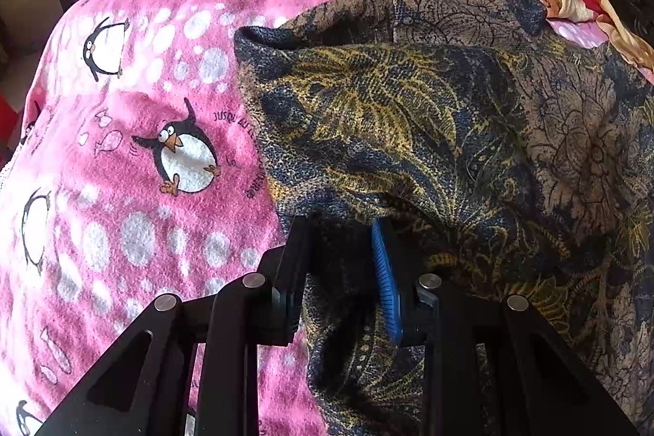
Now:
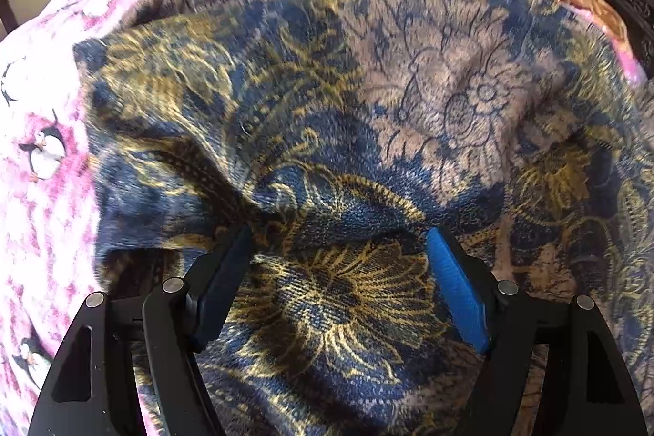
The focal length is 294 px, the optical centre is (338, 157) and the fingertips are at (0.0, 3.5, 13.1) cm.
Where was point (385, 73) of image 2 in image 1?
[546, 132]
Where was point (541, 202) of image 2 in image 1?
[625, 250]
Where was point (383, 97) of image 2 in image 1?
[541, 154]
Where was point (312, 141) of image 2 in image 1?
[511, 190]
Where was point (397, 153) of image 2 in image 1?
[556, 202]
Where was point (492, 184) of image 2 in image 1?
[603, 233]
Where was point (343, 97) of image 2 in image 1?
[523, 151]
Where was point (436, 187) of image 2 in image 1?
[575, 233]
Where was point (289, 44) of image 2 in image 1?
[491, 96]
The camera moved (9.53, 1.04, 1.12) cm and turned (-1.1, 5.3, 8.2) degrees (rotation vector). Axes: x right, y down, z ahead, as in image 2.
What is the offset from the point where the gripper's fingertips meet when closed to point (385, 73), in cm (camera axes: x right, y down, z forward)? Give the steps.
Same point in image 1: (546, 132)
Lens distortion: too large to triangulate
Estimated depth ≈ 15.5 cm
Right of the camera ≈ 2.6 cm
Down from the camera ≈ -4.6 cm
From the fingertips = (right, down, depth) - fingertips = (2.6, -4.6, 15.5) - (0.0, 3.5, 13.1) = (2.6, -8.1, 2.4) cm
Between the fingers? no
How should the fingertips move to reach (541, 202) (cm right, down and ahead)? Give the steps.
Same point in image 1: (625, 250)
Lens distortion: too large to triangulate
Estimated depth ≈ 14.5 cm
Right of the camera ≈ 12.2 cm
Down from the camera ≈ 2.7 cm
From the fingertips = (right, down, depth) - fingertips = (12.2, 2.7, 14.5) - (0.0, 3.5, 13.1) = (12.2, -0.8, 1.4) cm
Between the fingers? no
